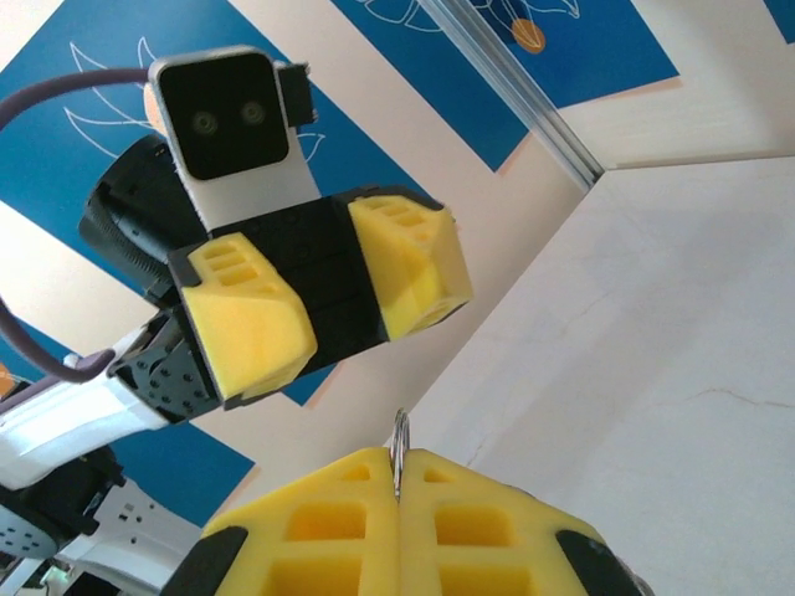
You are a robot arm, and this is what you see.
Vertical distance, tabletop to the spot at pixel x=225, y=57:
45 cm.
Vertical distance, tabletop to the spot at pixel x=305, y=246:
38 cm.
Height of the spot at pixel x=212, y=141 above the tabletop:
43 cm.
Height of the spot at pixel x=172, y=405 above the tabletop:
37 cm.
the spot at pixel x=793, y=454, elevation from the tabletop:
0 cm.
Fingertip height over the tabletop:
36 cm.
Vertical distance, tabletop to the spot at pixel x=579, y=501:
0 cm.
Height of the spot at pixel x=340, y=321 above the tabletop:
35 cm.
